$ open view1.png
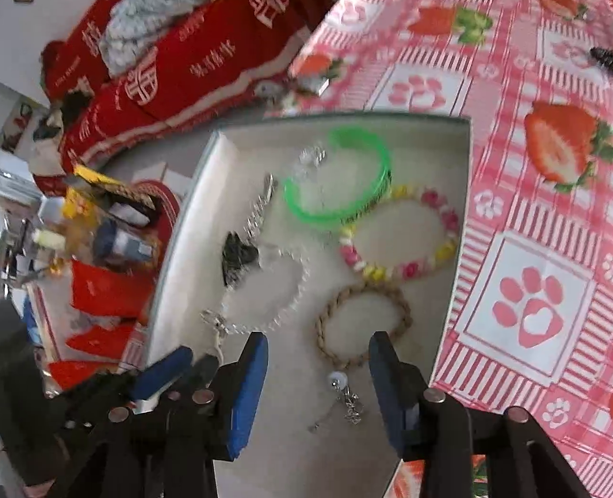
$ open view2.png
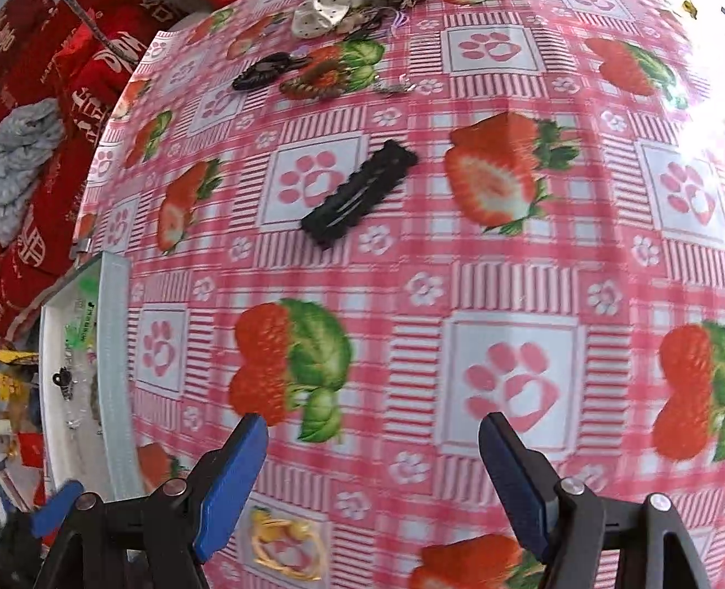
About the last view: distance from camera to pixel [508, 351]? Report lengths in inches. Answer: 6.1
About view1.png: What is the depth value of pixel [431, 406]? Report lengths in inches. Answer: 2.7
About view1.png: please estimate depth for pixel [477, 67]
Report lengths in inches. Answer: 7.1
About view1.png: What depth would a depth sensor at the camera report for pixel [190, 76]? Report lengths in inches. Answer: 37.2
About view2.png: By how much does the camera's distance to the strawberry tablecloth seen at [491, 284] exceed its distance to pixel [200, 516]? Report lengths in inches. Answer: 4.1
